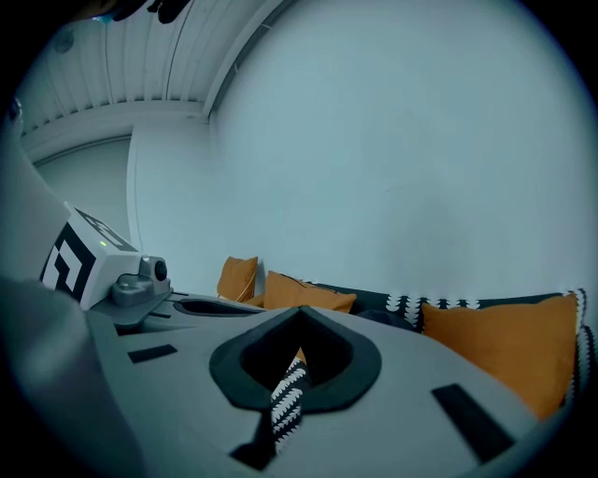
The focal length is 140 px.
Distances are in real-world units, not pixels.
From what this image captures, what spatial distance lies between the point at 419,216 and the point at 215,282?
176.1 centimetres

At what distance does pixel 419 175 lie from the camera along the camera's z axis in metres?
0.33

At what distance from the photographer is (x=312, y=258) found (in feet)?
2.33

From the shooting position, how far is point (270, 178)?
823 millimetres

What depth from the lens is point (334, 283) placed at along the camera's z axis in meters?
0.65

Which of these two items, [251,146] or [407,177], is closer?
[407,177]

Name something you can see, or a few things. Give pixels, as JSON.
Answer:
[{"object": "backpack", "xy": [383, 318]}]

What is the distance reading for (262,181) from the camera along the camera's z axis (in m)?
0.89

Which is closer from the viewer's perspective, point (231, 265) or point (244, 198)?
point (244, 198)

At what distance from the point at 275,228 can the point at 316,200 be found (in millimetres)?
362

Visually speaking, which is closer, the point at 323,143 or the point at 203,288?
the point at 323,143

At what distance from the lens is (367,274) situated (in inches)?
20.47

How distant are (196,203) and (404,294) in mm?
1891

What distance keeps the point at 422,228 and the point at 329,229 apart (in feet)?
1.17

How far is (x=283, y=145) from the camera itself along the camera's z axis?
69.7 centimetres

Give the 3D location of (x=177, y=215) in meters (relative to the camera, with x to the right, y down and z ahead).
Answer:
(-1.313, -0.228, 1.222)

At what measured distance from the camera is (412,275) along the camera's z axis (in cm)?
40.0

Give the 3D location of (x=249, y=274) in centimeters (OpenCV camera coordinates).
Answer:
(-39.5, 29.8, 103.8)
